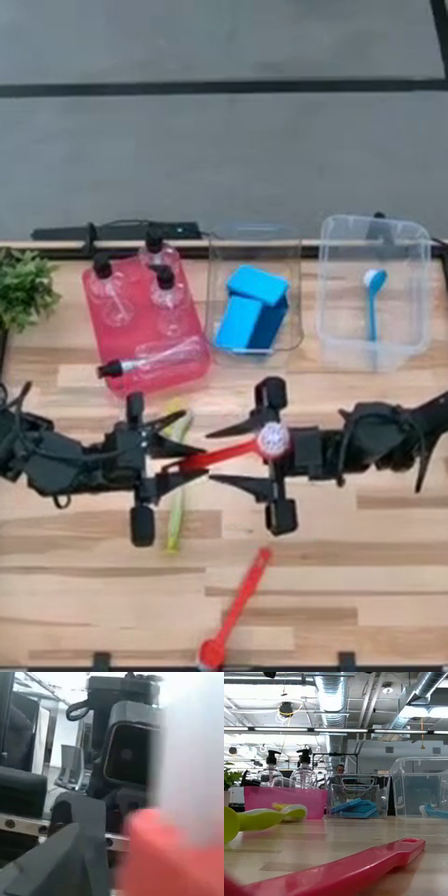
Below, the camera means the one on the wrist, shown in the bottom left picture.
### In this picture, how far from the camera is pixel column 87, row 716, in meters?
0.259 meters.

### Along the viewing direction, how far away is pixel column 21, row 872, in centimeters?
7.0 centimeters.

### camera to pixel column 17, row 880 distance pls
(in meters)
0.066 meters.

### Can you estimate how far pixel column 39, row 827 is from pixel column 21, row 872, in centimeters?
13.5 centimeters.

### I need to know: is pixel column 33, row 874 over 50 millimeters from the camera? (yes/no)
Yes.

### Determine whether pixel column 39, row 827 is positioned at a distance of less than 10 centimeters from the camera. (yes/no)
No.

